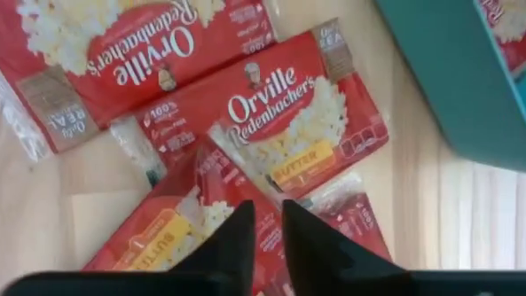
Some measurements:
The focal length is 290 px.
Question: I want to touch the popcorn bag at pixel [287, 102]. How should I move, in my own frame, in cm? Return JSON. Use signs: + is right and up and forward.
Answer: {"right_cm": 1.9, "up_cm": 2.4, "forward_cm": 10.1}

